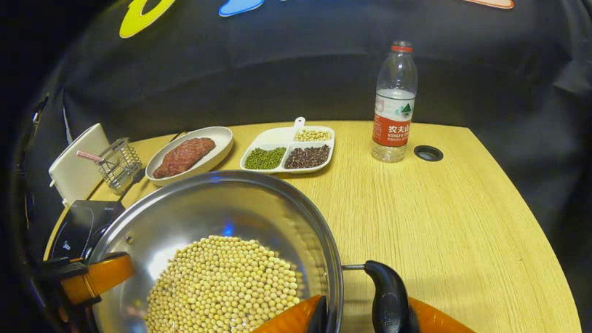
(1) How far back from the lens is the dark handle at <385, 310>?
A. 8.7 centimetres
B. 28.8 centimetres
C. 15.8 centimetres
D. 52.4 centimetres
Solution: A.
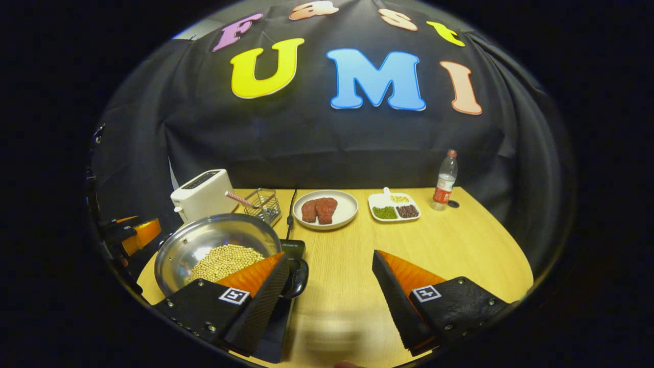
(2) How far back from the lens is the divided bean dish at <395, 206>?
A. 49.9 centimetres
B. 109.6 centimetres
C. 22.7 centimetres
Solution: A.
